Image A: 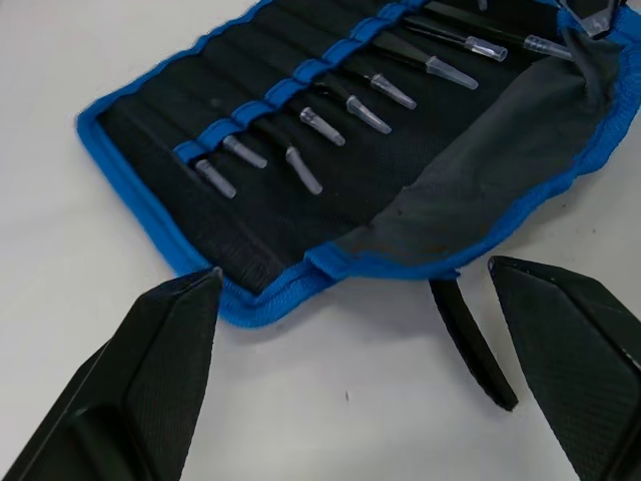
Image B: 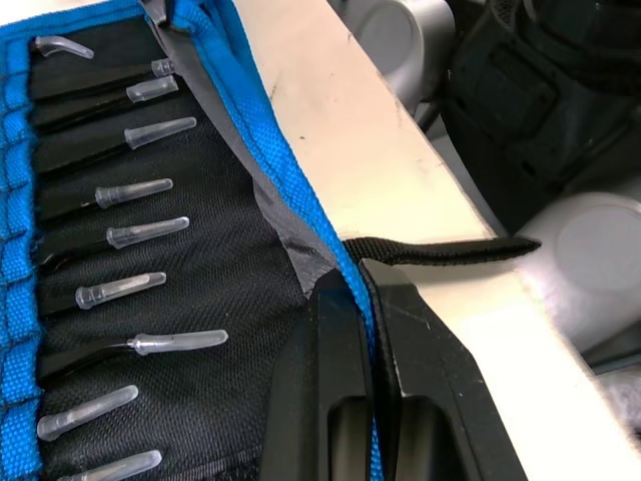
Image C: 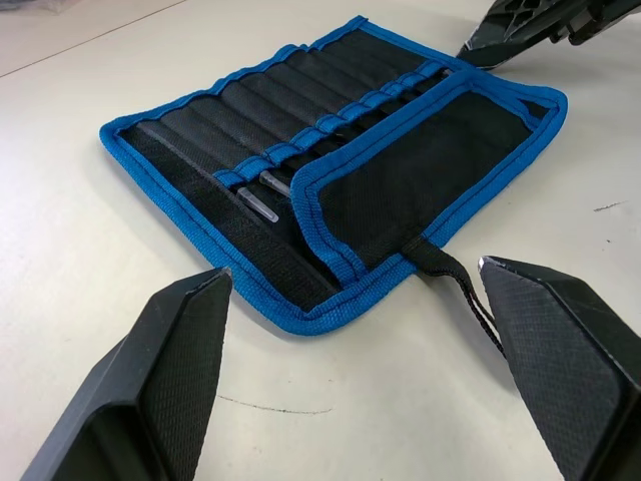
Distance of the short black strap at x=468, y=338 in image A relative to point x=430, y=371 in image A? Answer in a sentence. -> In the real scene, point x=430, y=371 in image A and the short black strap at x=468, y=338 in image A are separated by 1.3 cm, point to point.
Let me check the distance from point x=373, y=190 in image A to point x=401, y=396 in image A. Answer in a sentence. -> The actual distance between point x=373, y=190 in image A and point x=401, y=396 in image A is close to 6.4 cm.
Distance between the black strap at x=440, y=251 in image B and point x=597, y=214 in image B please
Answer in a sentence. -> The black strap at x=440, y=251 in image B and point x=597, y=214 in image B sit about 15.8 cm from each other.
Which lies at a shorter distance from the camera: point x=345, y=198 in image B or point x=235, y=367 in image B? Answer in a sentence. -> Looking at point x=345, y=198 in image B and point x=235, y=367 in image B, what sits nearer the lens is point x=235, y=367 in image B.
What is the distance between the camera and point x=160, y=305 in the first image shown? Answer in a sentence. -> Measured from the camera, point x=160, y=305 in the first image shown is 7.2 cm away.
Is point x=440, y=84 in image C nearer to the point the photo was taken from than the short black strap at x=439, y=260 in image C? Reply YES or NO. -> NO
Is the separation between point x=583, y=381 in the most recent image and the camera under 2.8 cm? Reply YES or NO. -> NO
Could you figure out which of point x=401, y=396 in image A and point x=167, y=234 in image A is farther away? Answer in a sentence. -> Ranking point x=401, y=396 in image A and point x=167, y=234 in image A by depth, the farther comes out as point x=167, y=234 in image A.
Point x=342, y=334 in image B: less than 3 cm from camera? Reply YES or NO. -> NO
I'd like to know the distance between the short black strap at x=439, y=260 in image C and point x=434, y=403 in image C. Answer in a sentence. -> A string stretched from the short black strap at x=439, y=260 in image C to point x=434, y=403 in image C would measure 5.4 cm.
